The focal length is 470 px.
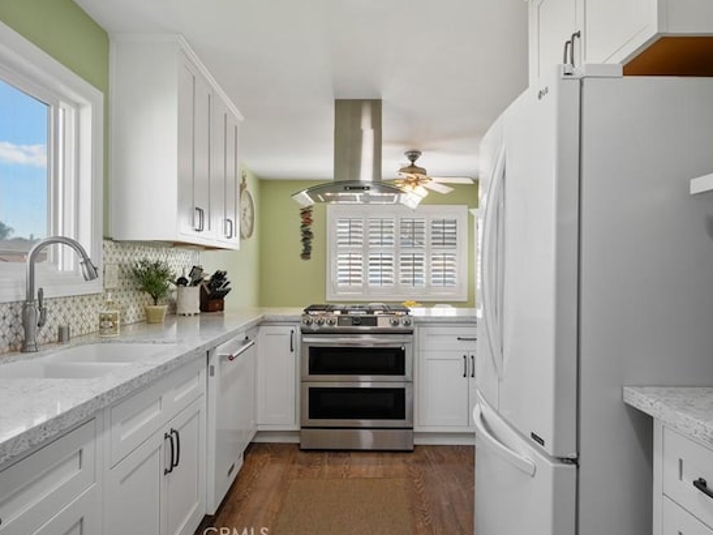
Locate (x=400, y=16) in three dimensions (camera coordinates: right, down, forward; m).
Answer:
(0.21, -1.17, 2.18)

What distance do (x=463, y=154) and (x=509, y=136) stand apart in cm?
350

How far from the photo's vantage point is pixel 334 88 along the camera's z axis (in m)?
3.06

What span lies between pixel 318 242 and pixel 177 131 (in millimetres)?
4136

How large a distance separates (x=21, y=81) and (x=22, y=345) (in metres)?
1.05

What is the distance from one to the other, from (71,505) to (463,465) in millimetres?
2445

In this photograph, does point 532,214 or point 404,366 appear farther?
point 404,366

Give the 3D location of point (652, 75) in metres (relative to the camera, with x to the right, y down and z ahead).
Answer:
(1.02, -0.66, 1.62)

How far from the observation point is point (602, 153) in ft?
4.23

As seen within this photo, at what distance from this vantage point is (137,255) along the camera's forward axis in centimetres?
280

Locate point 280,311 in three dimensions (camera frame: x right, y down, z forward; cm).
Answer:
(-58, 34, 359)

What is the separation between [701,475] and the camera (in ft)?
3.26

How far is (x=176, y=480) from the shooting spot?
177 cm

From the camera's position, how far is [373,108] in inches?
130

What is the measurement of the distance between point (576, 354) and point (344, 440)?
224cm

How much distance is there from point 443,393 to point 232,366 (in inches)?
60.7

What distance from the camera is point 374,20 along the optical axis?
2215mm

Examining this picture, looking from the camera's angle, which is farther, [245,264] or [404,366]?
[245,264]

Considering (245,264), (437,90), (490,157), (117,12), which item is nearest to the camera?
(490,157)

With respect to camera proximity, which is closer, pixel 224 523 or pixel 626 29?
pixel 626 29

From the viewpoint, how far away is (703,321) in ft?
4.17

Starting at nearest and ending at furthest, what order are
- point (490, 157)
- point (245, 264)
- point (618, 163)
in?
1. point (618, 163)
2. point (490, 157)
3. point (245, 264)

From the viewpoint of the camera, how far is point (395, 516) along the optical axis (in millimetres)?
2336
